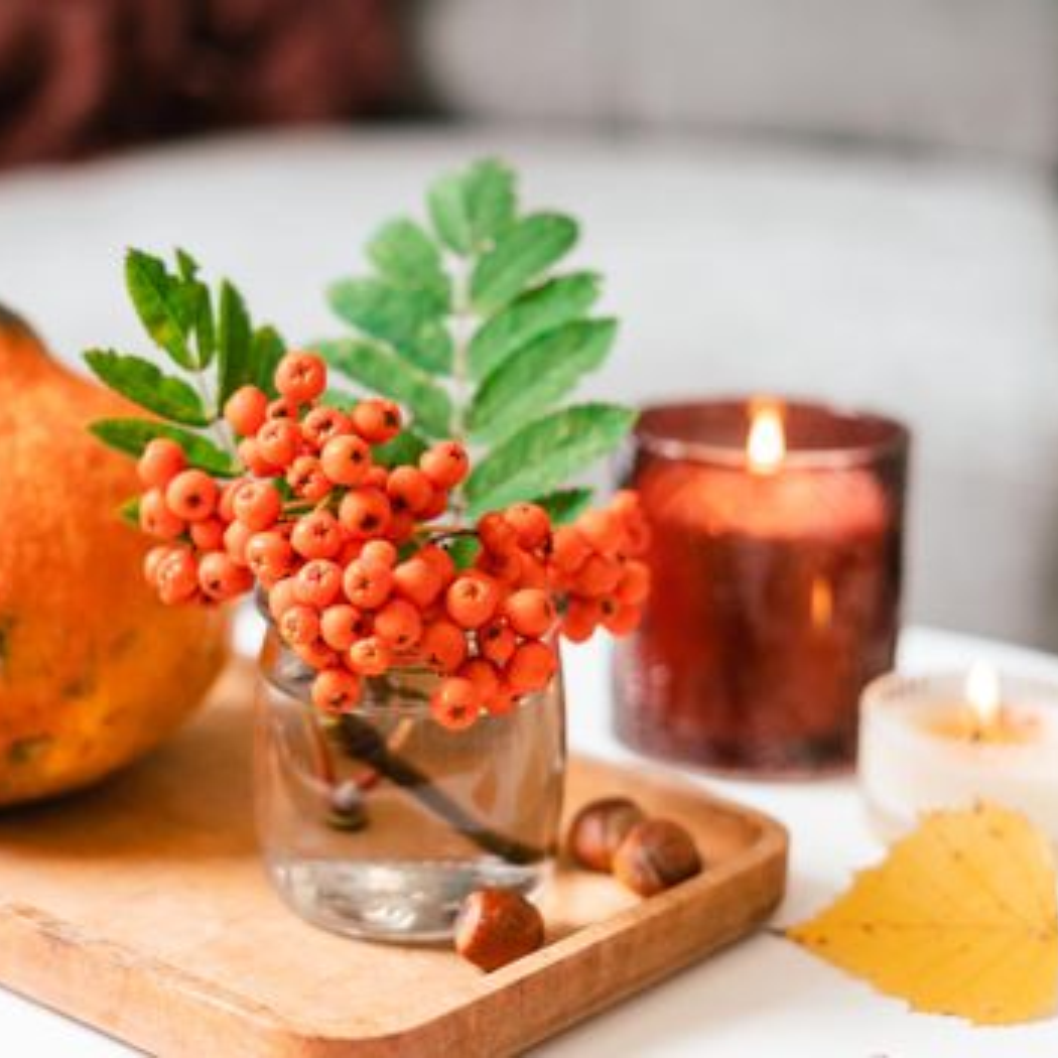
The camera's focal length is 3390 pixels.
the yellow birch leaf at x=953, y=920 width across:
2.0 in
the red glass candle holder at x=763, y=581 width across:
2.8 in
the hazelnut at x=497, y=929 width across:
0.8 in
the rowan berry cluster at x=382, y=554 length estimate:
4.7 in
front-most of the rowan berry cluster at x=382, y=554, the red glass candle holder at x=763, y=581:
The rowan berry cluster
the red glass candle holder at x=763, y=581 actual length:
4.2 in
